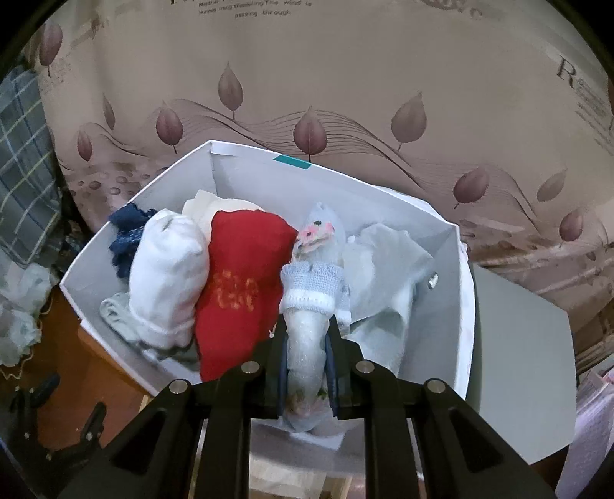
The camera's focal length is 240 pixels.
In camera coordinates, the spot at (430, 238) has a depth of 22 cm.
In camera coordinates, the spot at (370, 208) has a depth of 22 cm.
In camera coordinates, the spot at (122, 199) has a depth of 46 cm.
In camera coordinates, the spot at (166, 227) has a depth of 12 cm.
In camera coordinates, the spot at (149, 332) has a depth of 13 cm.
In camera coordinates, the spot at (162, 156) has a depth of 41 cm.
